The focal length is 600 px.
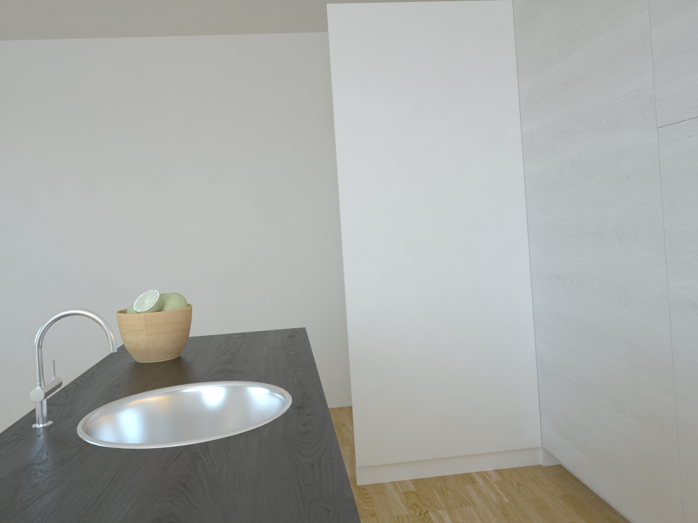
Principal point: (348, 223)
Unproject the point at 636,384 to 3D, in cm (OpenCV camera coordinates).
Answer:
(106, 59, 222)

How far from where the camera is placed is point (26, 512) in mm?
767

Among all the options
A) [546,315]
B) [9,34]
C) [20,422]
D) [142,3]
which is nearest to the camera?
[20,422]

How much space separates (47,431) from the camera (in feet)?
3.60

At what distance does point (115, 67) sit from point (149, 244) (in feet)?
4.10

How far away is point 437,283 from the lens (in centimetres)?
304

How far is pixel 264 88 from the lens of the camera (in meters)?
4.30

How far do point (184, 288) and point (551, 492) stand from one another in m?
2.65

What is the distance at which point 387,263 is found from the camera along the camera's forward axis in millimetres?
3010

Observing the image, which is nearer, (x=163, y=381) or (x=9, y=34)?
(x=163, y=381)

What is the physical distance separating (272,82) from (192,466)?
370 centimetres

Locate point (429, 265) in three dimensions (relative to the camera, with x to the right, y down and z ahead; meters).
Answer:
(0.41, 0.21, 3.04)

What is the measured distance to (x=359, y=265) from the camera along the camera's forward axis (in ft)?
9.82

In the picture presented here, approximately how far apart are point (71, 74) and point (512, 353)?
3392 millimetres

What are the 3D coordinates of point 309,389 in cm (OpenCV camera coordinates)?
(-8, 35, 127)

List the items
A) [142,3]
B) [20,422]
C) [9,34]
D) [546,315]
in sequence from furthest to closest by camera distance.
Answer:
[9,34] > [142,3] > [546,315] > [20,422]

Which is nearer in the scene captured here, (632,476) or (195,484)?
(195,484)

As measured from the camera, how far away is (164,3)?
3.64m

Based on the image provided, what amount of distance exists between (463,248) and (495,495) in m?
1.17

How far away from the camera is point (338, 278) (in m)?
4.34

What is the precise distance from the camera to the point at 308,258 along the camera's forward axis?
4319mm

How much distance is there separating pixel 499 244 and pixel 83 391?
7.24 ft

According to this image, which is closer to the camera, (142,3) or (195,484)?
(195,484)
